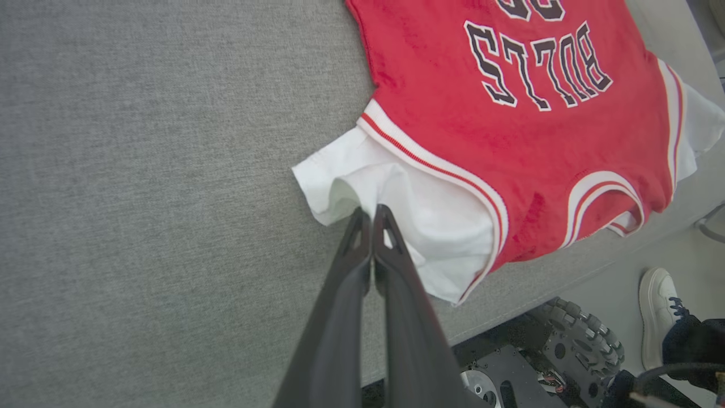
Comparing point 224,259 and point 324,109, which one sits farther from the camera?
point 324,109

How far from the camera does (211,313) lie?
13.8 centimetres

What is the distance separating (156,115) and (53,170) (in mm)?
51

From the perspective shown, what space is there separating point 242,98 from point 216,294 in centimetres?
10.4

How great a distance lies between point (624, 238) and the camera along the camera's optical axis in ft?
0.816

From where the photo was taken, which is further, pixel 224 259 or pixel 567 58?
pixel 567 58

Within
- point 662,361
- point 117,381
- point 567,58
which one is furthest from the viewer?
point 662,361

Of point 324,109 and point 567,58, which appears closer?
point 324,109

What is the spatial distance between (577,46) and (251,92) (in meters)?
0.281

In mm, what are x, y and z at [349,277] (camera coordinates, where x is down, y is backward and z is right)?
(21, -71, -3)

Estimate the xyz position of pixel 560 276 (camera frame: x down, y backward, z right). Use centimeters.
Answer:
(6.8, -22.3, 16.4)

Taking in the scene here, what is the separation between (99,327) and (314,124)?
0.473 feet

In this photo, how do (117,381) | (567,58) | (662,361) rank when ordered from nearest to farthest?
(117,381) < (567,58) < (662,361)

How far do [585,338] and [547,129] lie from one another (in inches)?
14.63

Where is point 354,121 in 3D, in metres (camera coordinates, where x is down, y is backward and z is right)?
(-0.044, -0.167, -0.004)

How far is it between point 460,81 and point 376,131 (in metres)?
0.077

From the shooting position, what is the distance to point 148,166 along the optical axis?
132 millimetres

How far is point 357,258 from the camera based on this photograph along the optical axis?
78 millimetres

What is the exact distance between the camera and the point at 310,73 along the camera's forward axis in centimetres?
16.1

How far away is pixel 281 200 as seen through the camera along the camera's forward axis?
0.495 feet

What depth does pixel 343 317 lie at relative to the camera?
0.063m

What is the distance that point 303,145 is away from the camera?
0.156 metres

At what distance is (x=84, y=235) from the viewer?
122 millimetres
